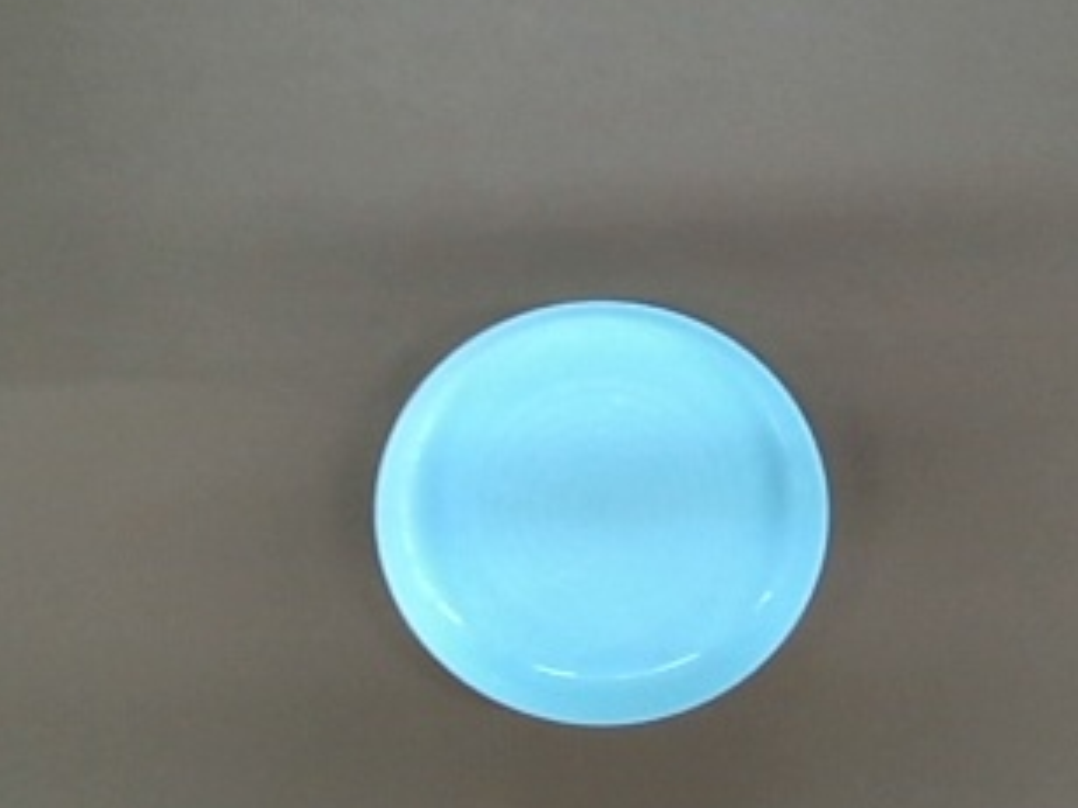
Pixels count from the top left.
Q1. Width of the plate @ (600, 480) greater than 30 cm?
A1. No.

